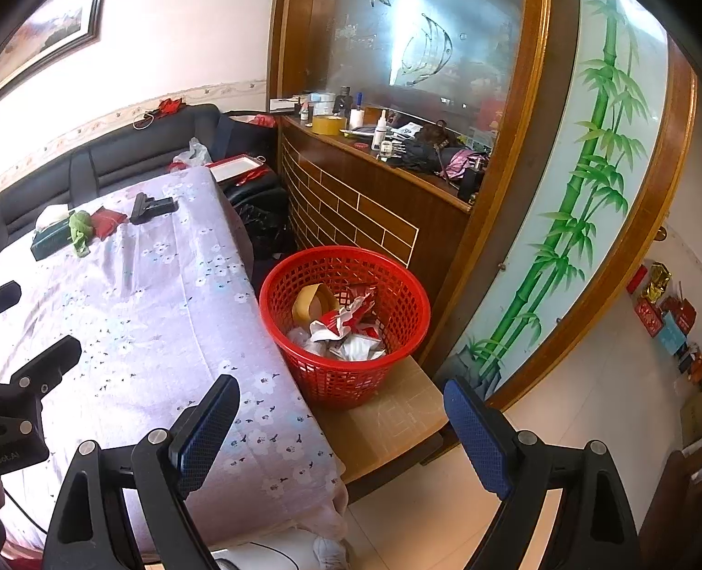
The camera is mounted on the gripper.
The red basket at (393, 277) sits 0.404 m from the camera.
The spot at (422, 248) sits 0.620 m from the camera.
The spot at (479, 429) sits 0.077 m from the camera.
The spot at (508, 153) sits 0.366 m from the camera.
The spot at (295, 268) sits 0.385 m from the camera.
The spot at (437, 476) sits 0.815 m from the camera.
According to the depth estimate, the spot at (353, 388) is 0.335 m from the camera.
